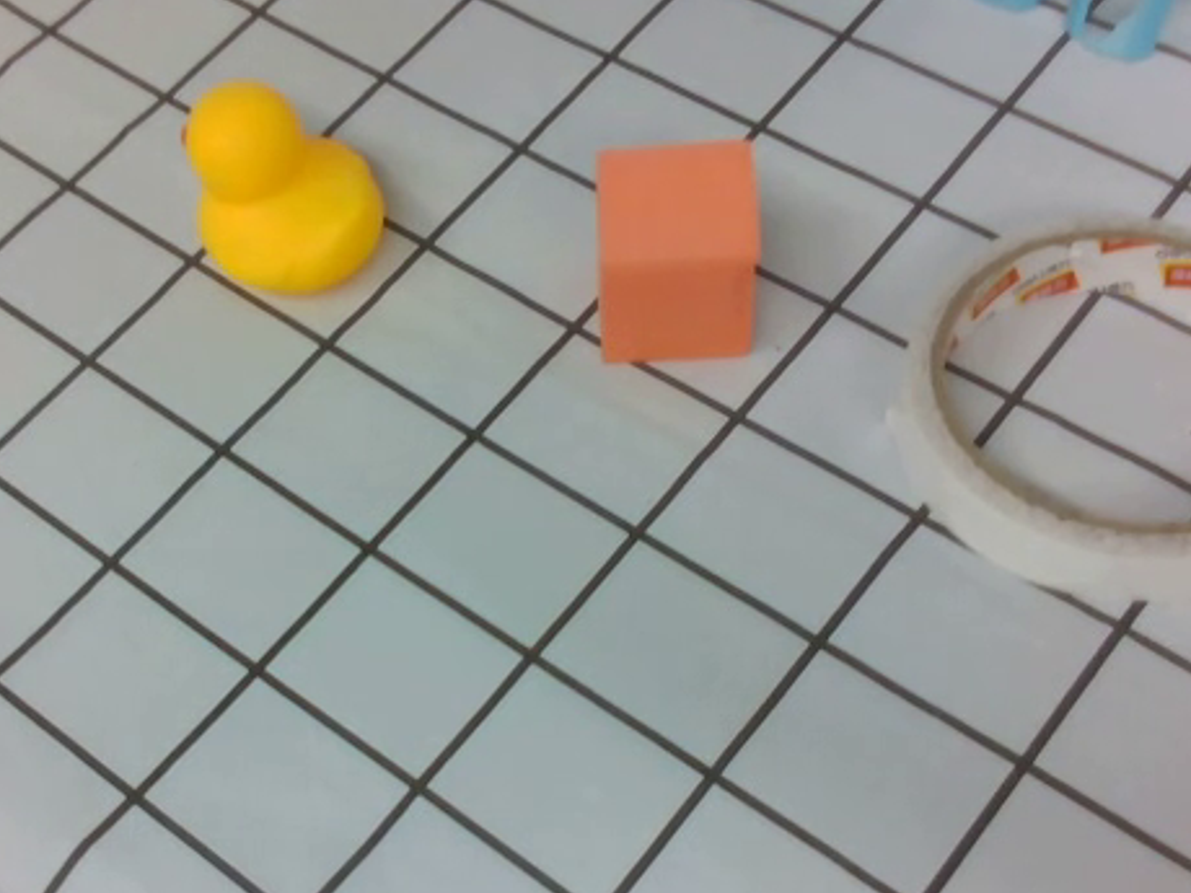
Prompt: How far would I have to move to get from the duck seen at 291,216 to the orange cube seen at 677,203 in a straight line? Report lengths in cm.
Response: Roughly 9.7 centimetres.

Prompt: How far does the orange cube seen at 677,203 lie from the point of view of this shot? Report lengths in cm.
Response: About 35.9 centimetres.

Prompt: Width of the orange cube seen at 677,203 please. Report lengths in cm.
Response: 3.4 centimetres or so.

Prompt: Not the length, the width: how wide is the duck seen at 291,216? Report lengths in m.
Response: My estimate is 0.054 metres.

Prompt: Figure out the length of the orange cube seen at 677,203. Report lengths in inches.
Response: It comes to about 1.9 inches.

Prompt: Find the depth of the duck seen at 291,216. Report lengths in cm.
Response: About 39.4 centimetres.

